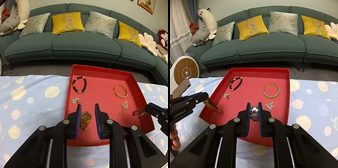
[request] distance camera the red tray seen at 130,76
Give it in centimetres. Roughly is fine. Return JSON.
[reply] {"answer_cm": 29}
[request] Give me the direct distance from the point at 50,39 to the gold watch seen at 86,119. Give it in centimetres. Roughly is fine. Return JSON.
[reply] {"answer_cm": 82}
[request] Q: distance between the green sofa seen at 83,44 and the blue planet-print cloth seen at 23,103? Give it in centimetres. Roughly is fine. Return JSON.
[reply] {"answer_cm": 67}
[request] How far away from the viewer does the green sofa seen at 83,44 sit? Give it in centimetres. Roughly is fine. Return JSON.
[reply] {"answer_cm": 67}
